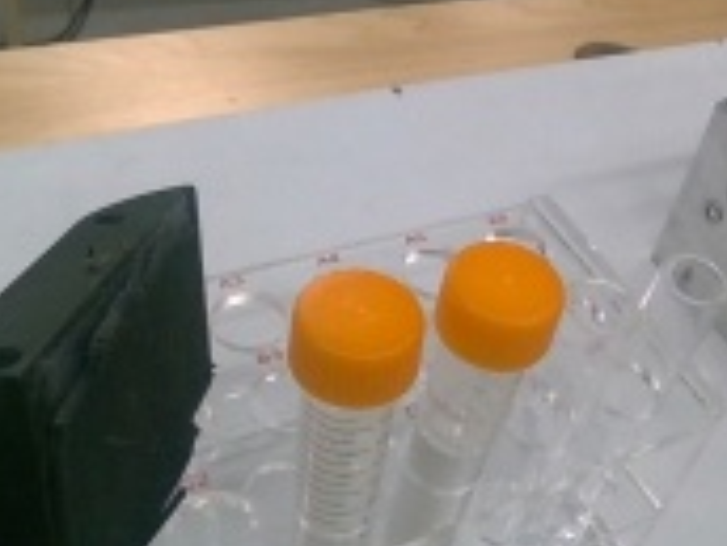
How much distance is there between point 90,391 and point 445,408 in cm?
10.1

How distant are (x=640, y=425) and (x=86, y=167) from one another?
23.3 centimetres

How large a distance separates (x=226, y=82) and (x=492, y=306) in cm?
31.6

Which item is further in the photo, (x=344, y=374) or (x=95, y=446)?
(x=344, y=374)

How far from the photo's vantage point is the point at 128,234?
0.087 metres

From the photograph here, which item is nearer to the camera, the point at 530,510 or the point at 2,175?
the point at 530,510

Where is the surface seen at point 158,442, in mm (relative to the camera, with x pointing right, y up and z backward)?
(-19, -15, -87)

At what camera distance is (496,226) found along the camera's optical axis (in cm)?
24.1

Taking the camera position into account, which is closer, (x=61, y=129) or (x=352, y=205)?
(x=352, y=205)

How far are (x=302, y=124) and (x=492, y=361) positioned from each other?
248mm

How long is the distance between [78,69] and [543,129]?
0.214 metres

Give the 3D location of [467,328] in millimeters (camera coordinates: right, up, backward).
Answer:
(17, -9, -150)

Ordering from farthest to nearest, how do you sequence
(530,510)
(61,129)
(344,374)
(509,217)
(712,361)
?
(61,129) > (712,361) > (509,217) > (530,510) > (344,374)

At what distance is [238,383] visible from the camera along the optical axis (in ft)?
0.649

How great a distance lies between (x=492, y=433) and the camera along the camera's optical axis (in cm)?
17.3

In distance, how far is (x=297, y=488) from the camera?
0.568ft

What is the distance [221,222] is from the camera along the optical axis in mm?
336

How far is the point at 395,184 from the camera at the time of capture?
36.2 centimetres

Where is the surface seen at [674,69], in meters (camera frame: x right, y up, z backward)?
(0.160, 0.104, -0.456)

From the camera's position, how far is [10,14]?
1573mm

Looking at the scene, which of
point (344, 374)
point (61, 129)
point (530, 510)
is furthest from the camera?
point (61, 129)

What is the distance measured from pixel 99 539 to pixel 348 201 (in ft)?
0.923

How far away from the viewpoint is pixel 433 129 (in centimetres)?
39.1
